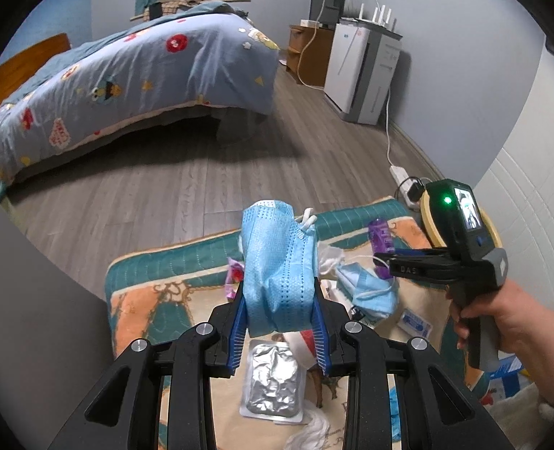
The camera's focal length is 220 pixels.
Depth comparison of the surface at 386,297 and the surface at 355,123: the farther is the surface at 355,123.
The distance from the camera to the surface at 342,159 is 841 millimetres.
The surface at 167,90 lies at a distance from the surface at 342,159 of about 711 millimetres.
From the viewpoint of this photo, the surface at 243,309 is 97 millimetres away.
Relative to the camera, the surface at 223,259 sits at a depth of 273 millimetres.
